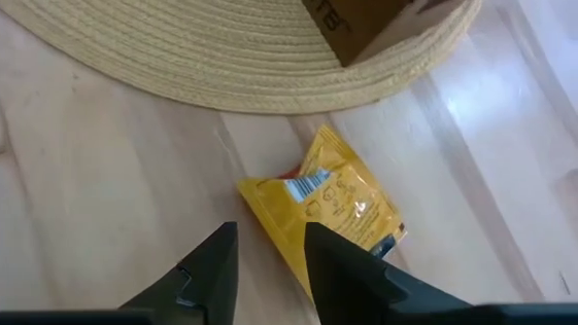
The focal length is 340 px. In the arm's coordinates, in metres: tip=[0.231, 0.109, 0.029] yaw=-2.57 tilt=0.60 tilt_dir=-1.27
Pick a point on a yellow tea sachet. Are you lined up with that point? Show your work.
Yellow tea sachet: at (337, 206)
Spot straight below the gripper: (252, 246)
Error right in the image ~ 0.035 m
Error up in the image ~ 0.018 m
Image right, in the arm's axes = (cos(yaw), sin(yaw)) = (cos(-2.57), sin(-2.57)) = (-0.841, -0.541)
Image up, in the arm's axes = (-sin(yaw), cos(yaw)) = (0.541, -0.841)
Move = error right * image right + error up * image up = 0.035 * (-0.841, -0.541) + 0.018 * (0.541, -0.841) = (-0.020, -0.034) m
Goal = tip + move = (0.231, 0.109) + (-0.020, -0.034) = (0.211, 0.075) m
Distance to move = sqrt((-0.020)**2 + (-0.034)**2) = 0.039 m
Lined up (within 0.02 m)? 0.039 >= 0.02, so no
